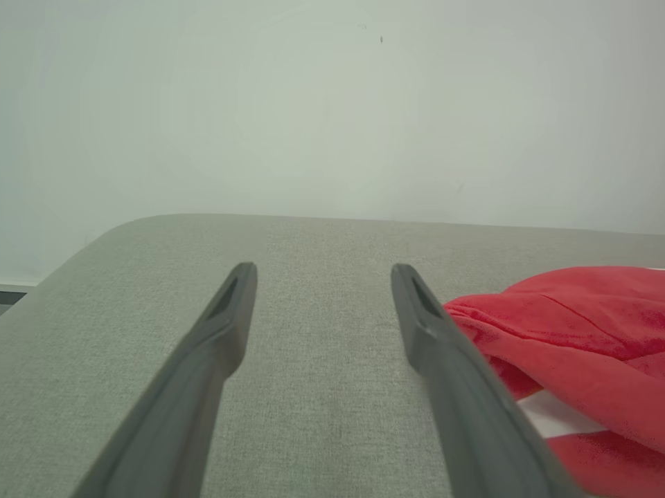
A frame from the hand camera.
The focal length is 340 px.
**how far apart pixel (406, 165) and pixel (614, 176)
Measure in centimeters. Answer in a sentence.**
distance from pixel (406, 165) to pixel (614, 176) is roughly 41.6 centimeters

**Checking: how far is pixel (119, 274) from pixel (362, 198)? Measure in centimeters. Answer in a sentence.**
Measured in 3D, the distance from pixel (119, 274) to pixel (362, 198) is 46.3 centimeters.

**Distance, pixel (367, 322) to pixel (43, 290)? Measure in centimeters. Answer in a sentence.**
Measured in 3D, the distance from pixel (367, 322) to pixel (43, 290) is 34.2 centimeters.

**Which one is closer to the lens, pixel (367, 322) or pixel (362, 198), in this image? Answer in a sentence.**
In this photo, of pixel (367, 322) and pixel (362, 198), the one closer to the camera is pixel (367, 322).

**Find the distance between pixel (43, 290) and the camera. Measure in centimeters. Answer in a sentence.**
Pixel (43, 290) sits 32.9 centimeters from the camera.

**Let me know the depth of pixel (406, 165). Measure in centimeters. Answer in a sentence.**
Pixel (406, 165) sits 65.8 centimeters from the camera.

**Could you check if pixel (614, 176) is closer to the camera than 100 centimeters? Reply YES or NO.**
YES

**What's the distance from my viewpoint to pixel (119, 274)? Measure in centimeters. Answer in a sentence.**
Relative to the camera, pixel (119, 274) sits at a depth of 35.3 centimeters.

